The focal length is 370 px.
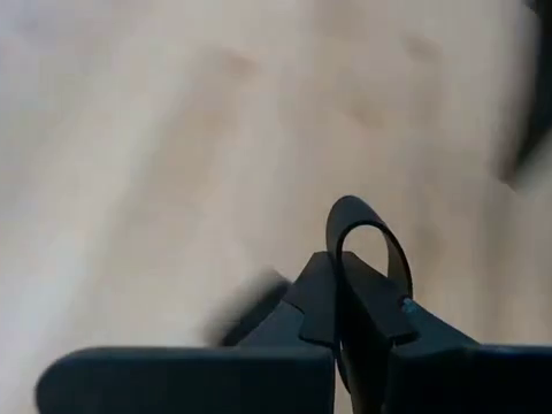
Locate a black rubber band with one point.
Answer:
(370,240)

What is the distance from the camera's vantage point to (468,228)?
246 millimetres

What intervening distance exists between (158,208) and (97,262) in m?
0.044

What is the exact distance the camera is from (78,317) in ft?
0.657

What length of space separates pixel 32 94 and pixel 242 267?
0.171 metres

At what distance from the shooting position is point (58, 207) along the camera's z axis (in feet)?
0.720

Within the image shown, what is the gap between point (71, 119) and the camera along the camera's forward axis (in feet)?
0.787

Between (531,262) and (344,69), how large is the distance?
0.630 ft

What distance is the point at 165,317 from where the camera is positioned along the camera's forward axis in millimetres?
205

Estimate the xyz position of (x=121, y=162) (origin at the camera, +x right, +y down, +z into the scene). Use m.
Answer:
(-0.094, -0.027, 0.233)

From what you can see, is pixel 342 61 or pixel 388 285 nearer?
pixel 388 285

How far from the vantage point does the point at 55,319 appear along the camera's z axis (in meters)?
0.199

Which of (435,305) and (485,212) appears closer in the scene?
(435,305)

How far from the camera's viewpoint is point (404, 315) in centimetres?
6.6

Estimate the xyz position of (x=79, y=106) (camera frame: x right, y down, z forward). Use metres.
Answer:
(-0.124, -0.064, 0.244)

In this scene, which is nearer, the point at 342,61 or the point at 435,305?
the point at 435,305

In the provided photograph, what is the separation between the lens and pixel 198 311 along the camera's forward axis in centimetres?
20.8

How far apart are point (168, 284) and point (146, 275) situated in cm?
1.3
